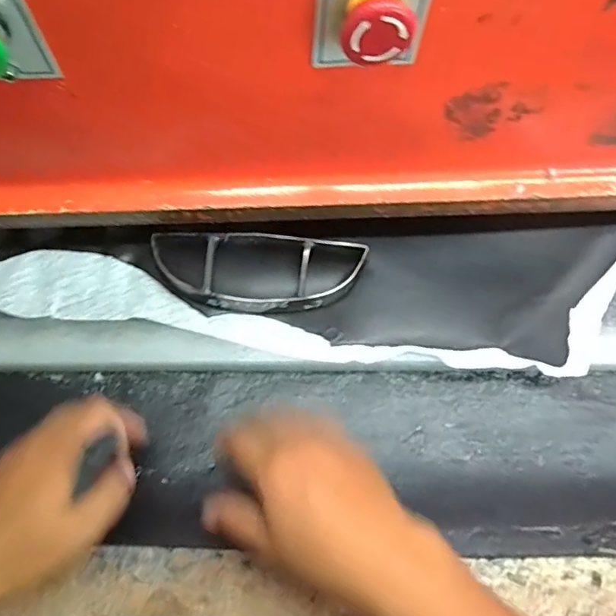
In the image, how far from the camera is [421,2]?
267mm

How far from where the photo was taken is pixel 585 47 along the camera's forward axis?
0.312m

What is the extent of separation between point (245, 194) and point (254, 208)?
1.5cm

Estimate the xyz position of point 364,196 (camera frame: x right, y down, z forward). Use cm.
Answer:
(4.4, -9.2, 41.9)

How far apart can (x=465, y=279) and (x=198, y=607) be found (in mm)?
339

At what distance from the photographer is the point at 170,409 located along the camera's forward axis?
0.457 meters

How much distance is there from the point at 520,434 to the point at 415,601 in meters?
0.224

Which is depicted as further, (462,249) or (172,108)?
(462,249)

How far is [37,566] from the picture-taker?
29.1 centimetres

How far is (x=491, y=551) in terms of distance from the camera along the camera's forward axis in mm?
420

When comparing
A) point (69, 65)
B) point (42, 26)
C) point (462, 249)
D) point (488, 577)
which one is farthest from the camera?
point (462, 249)

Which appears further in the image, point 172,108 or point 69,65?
point 172,108

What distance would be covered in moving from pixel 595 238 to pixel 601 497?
0.715 ft

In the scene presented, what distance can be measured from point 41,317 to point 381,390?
0.309 meters

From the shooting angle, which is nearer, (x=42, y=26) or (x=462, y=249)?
(x=42, y=26)

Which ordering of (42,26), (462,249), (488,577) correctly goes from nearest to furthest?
(42,26) → (488,577) → (462,249)

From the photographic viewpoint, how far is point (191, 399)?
18.17 inches

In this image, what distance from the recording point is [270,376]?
18.63 inches

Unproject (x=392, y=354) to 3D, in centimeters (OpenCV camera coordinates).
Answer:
(7.0, 3.8, 45.0)

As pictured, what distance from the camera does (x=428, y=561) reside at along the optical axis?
11.79 inches

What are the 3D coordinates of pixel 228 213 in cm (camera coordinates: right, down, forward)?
(-6.8, -8.0, 42.1)

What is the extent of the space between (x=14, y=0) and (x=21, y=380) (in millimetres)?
332

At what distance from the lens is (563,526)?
1.418ft
